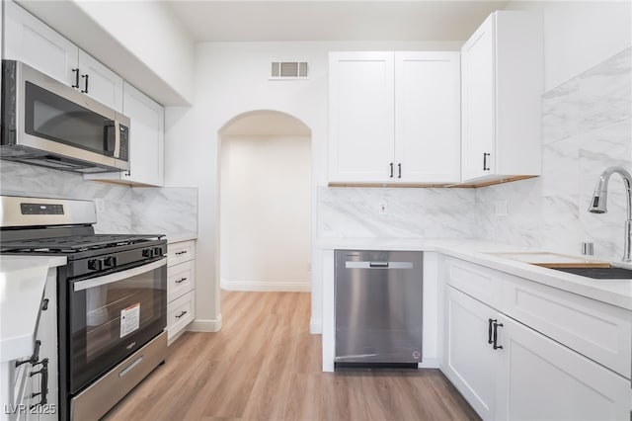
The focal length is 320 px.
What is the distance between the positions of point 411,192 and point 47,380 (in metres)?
2.60

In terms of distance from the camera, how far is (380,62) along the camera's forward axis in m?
2.46

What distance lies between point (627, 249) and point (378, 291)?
4.11ft

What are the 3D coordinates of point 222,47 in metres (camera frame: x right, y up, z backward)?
(-0.87, 1.51, -2.97)

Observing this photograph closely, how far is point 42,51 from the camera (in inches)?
66.5

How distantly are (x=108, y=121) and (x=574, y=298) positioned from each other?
2.58 meters

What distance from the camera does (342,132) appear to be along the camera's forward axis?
2.48 meters

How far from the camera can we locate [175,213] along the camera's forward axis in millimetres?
2955

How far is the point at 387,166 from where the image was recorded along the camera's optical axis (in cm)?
248

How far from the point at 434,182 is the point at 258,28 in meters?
1.97

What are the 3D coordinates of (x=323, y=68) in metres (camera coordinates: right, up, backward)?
(0.07, 1.31, -2.95)

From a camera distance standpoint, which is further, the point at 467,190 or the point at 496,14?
the point at 467,190

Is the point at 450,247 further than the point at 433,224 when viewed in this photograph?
No

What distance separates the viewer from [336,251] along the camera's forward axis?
2.16 m

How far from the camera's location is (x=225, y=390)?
195cm

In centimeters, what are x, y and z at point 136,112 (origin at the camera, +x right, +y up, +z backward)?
(-143, 78, -255)

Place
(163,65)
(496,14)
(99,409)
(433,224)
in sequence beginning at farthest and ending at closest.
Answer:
1. (433,224)
2. (163,65)
3. (496,14)
4. (99,409)

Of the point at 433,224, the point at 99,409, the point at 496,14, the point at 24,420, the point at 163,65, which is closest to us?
the point at 24,420

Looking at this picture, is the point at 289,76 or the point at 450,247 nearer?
the point at 450,247

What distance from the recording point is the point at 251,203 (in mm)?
4695

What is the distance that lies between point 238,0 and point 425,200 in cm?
218

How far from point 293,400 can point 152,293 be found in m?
1.09

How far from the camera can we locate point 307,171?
4629mm
